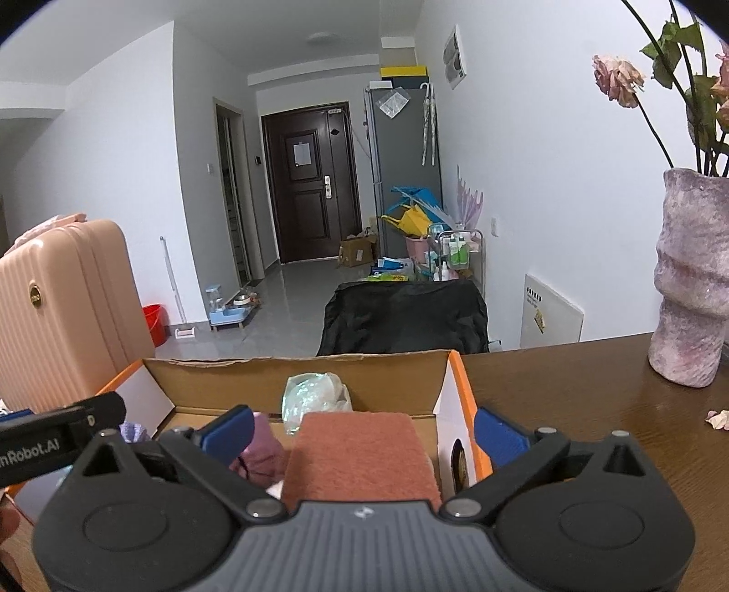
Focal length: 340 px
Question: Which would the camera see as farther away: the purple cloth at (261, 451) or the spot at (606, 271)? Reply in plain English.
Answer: The spot at (606, 271) is deeper.

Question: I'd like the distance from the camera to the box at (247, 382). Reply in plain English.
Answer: Roughly 30.4 cm.

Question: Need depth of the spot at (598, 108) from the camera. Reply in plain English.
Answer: Around 55.4 cm.

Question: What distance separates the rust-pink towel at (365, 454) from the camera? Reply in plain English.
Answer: The depth is 16.2 cm.

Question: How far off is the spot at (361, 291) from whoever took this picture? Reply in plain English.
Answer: Maybe 106.8 cm.

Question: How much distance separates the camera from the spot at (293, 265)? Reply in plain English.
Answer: I'd say 444.3 cm.

